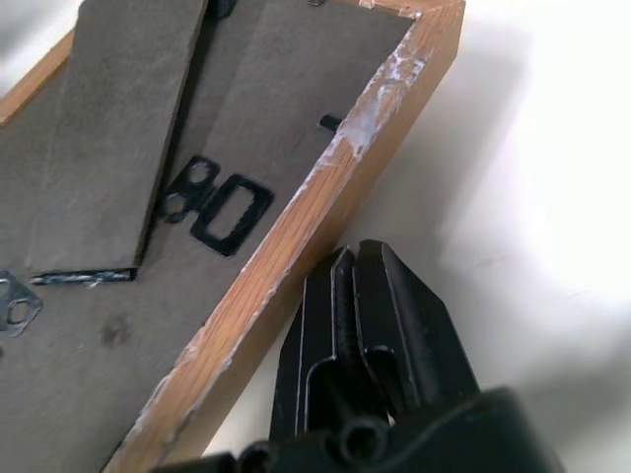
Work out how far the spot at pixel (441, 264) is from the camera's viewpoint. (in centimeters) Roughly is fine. 11
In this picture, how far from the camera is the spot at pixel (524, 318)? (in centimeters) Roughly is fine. 10
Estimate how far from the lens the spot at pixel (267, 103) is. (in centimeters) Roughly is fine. 11
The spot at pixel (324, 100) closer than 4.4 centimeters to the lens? no
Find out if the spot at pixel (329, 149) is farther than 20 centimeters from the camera no
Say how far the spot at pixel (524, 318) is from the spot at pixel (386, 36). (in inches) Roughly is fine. 3
